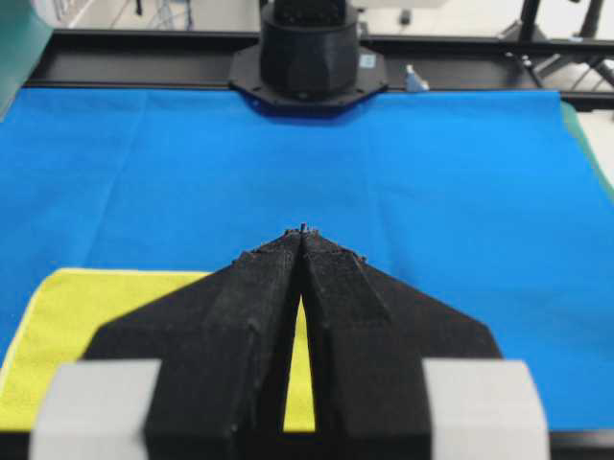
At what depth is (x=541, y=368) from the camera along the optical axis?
0.437m

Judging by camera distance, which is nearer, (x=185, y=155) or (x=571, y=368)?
(x=571, y=368)

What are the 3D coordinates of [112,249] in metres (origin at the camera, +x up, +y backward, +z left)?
(-0.021, -0.536, 0.161)

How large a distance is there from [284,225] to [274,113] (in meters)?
0.171

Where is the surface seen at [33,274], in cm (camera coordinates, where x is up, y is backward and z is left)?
(-4.1, -50.8, 21.9)

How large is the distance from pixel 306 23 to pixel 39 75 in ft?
1.108

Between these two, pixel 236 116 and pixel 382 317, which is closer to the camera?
pixel 382 317

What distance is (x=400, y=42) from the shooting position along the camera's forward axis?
2.604 ft

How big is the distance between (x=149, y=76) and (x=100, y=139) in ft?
0.413

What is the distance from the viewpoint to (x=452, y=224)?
0.563m

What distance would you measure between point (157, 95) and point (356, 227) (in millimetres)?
298

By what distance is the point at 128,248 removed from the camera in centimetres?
53.8

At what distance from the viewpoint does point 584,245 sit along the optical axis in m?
0.534

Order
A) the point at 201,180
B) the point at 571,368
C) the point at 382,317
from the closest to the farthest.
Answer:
the point at 382,317
the point at 571,368
the point at 201,180

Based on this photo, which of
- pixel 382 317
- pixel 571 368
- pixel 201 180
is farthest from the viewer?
pixel 201 180

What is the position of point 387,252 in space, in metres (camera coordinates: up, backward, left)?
(-0.023, -0.538, -0.080)

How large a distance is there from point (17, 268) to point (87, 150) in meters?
0.176

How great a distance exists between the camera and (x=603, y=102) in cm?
71.1

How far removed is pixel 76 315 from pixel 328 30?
0.388 metres

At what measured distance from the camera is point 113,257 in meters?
0.528

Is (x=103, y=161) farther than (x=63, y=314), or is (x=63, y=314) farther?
(x=103, y=161)

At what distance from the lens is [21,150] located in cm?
64.5

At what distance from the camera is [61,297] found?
47.9 cm
